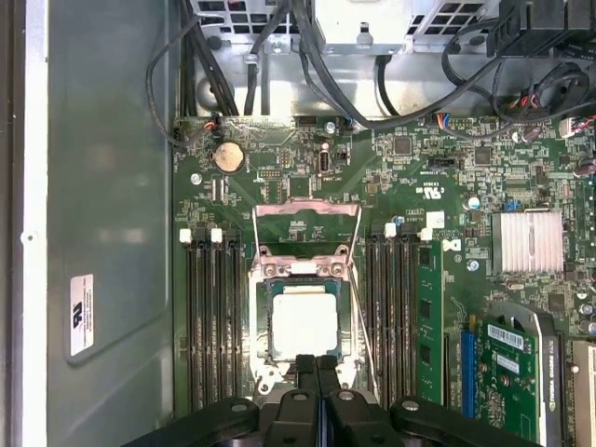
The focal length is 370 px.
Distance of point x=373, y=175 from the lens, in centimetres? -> Roughly 26.2 centimetres.
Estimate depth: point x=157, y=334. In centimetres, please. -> Roughly 23.2 centimetres.
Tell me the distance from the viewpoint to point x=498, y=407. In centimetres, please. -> Roughly 22.2 centimetres.
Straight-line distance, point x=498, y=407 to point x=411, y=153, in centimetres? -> Roughly 17.2 centimetres.
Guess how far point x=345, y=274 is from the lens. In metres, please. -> Roughly 0.257 metres.
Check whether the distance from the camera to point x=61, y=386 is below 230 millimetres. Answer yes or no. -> Yes.
